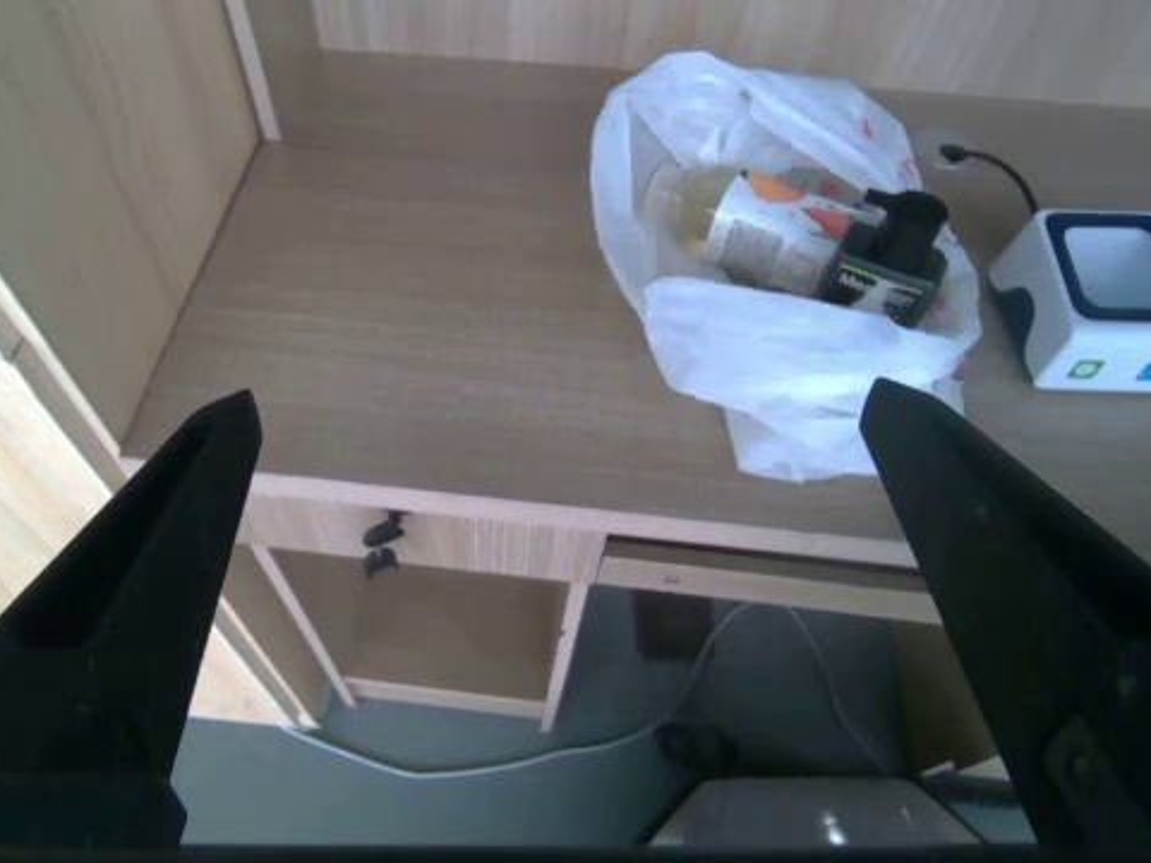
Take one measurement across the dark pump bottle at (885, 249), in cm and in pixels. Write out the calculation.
True size ≈ 6.1 cm
Opposite edges: (846, 237), (946, 268)
Size in the image = sqrt((946 - 846)^2 + (268 - 237)^2) = 105 px
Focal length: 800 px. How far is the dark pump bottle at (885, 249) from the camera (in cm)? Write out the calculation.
Distance = focal length * true size / size in the image = 800 * 6.1 / 105 = 46.5 cm
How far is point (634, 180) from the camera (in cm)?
52.3
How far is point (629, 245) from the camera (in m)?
0.501
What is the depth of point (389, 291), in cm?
59.0
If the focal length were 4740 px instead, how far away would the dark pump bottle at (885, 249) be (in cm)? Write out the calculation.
Distance = focal length * true size / size in the image = 4740 * 6.1 / 105 = 275.4 cm
